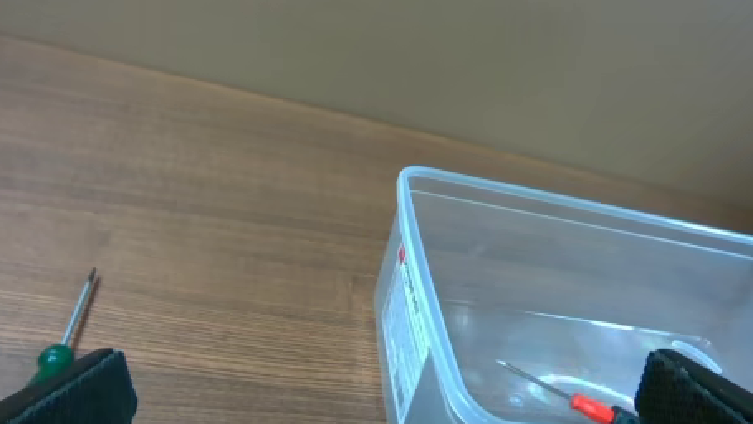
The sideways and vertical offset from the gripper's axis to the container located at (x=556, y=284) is 122 millimeters right and 165 millimeters down.
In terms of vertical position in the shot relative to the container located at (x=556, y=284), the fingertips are further down.
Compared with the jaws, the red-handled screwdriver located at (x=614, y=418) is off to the right.
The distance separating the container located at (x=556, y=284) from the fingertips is 324 millimeters.
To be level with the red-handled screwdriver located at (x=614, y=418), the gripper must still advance 164 millimeters.
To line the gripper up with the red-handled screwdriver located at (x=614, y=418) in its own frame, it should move 140 millimeters right and 204 millimeters down.
